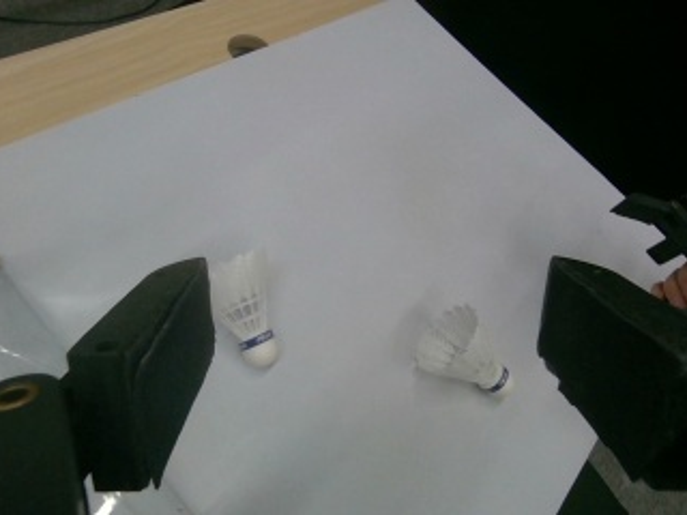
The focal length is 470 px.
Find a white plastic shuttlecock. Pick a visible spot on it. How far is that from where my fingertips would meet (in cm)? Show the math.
Where the fingertips would meet: pixel (370, 288), depth ≈ 11.4 cm
White plastic shuttlecock: pixel (469, 348), depth ≈ 34.3 cm
Forward = object depth - fingertip depth = 34.3 - 11.4 = 22.9 cm
Right of the fingertips ≈ 9.2 cm
Down from the fingertips ≈ 5.9 cm
Total distance = √(forward² + right² + down²) = √(22.9² + 9.2² + 5.9²) = 25.4 cm
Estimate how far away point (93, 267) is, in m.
0.34
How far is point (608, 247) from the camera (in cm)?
51.5
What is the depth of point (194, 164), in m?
0.40
